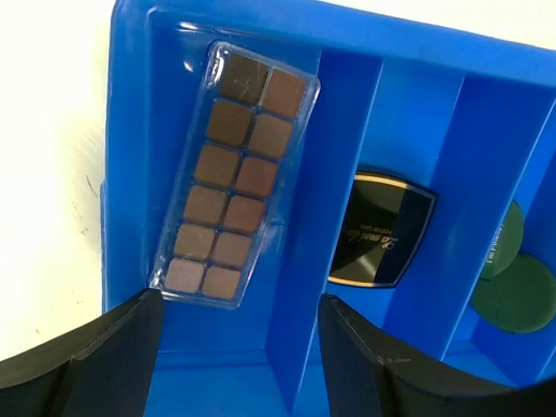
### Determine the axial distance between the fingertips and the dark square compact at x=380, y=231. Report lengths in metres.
0.073 metres

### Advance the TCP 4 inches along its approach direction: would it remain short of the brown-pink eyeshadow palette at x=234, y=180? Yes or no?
no

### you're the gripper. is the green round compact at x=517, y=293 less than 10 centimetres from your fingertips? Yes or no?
no

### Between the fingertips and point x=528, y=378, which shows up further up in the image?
the fingertips

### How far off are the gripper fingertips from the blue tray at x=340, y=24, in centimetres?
9.3 centimetres

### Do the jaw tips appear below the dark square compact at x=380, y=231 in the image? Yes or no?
yes

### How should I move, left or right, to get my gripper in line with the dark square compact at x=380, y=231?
right

